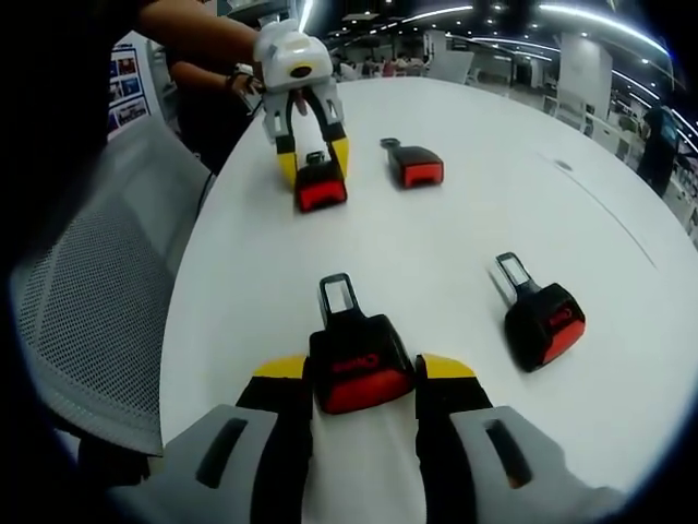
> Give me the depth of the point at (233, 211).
26.7 cm from the camera.
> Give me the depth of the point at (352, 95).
78.0 cm from the camera.
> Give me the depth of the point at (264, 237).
22.1 cm from the camera.
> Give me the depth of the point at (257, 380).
7.7 cm from the camera.
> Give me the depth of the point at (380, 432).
9.9 cm from the camera.
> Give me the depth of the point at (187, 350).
14.1 cm from the camera.
